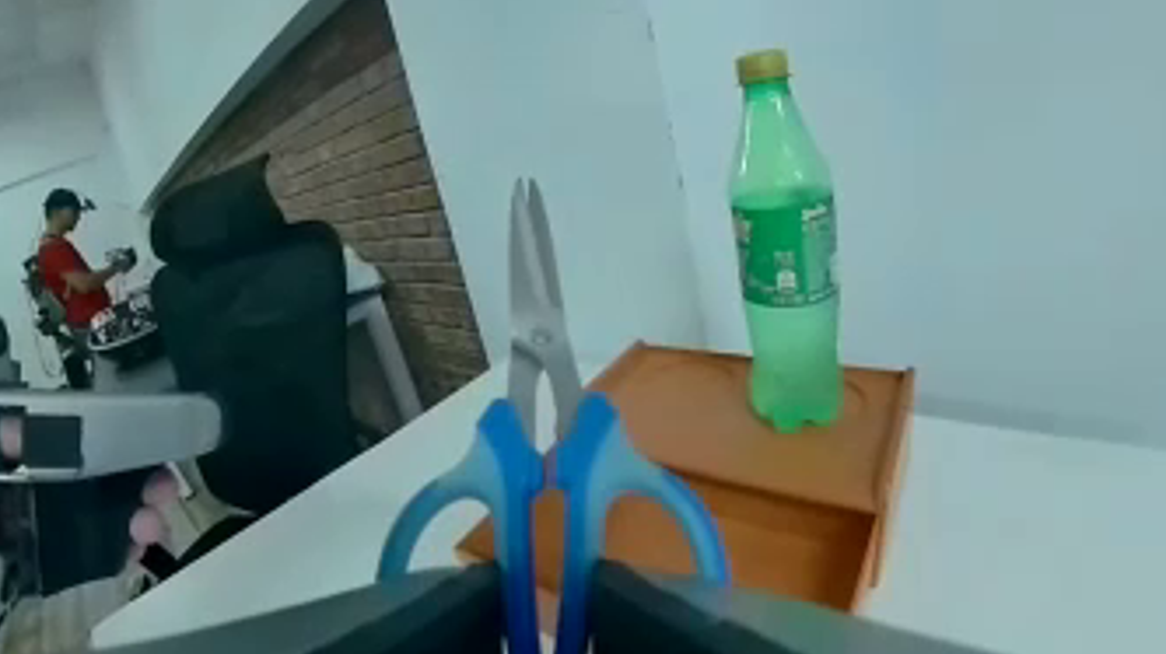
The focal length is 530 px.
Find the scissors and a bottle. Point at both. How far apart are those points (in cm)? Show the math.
Scissors: pixel (586, 463), depth ≈ 11.3 cm
Bottle: pixel (779, 187), depth ≈ 27.2 cm
Gap across the image ≈ 15.6 cm
Depth gap = 27.2 - 11.3 = 15.9 cm
Straight-line distance = √(gap across the image² + depth gap²) = √(15.6² + 15.9²) = 22.3 cm
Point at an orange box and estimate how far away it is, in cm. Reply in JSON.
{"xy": [803, 505], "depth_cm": 28.5}
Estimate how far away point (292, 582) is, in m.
0.394
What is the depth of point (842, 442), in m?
0.305
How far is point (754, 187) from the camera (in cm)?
28.3
